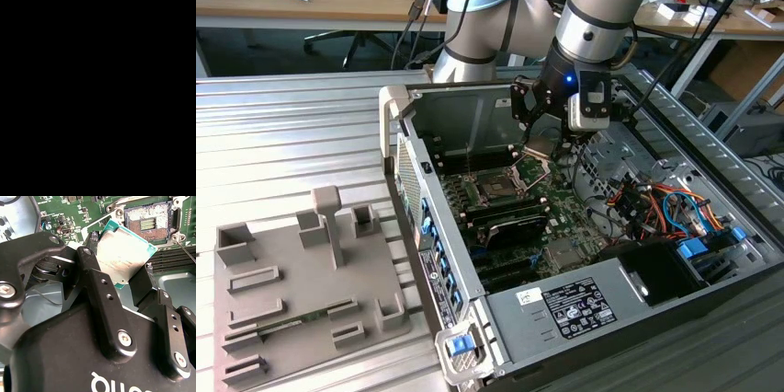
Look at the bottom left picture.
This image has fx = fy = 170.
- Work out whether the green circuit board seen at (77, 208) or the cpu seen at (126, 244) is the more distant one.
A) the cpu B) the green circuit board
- B
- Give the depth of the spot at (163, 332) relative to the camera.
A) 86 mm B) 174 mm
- A
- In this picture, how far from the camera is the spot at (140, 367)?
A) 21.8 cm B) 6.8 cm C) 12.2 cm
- B
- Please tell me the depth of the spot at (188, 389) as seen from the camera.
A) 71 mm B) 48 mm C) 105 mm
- A
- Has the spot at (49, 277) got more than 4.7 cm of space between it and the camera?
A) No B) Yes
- B
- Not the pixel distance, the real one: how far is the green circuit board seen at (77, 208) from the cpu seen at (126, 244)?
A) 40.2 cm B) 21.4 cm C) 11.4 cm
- C
